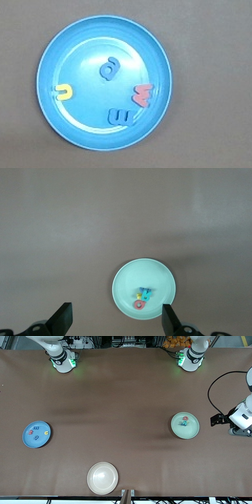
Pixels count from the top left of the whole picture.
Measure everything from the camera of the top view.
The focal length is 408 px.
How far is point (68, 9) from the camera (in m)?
0.606
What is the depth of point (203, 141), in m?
0.624
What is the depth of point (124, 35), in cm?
60.0
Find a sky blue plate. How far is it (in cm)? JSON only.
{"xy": [79, 54], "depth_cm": 60.6}
